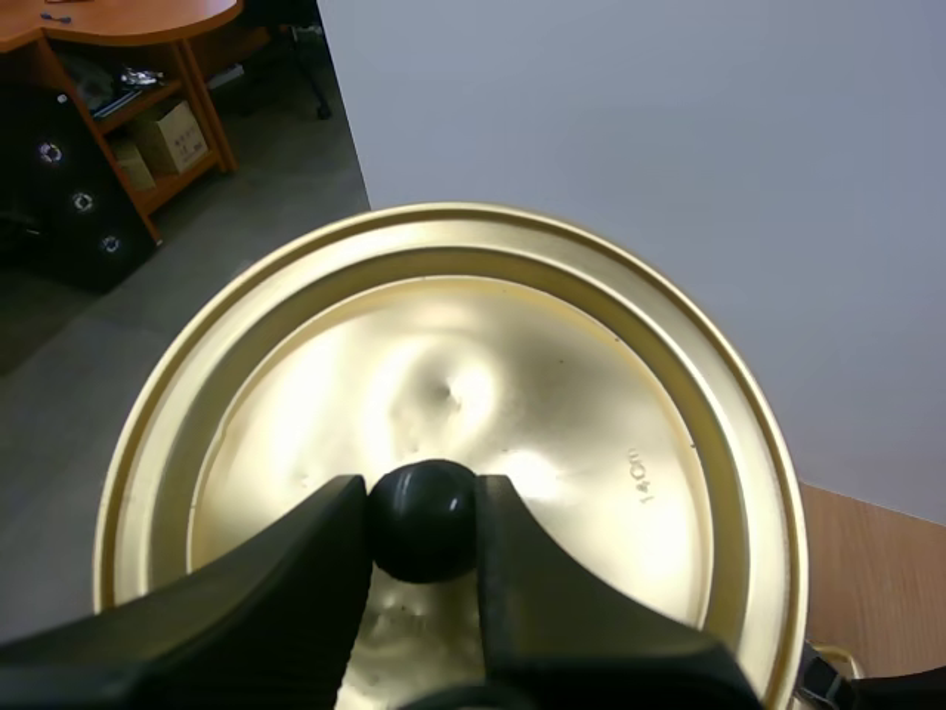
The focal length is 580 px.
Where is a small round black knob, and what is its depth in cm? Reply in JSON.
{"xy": [422, 509], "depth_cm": 11.9}
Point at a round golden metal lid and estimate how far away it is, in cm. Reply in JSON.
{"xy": [491, 339], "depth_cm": 15.2}
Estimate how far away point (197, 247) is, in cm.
205.1
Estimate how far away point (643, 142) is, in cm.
35.3
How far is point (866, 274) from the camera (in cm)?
35.9
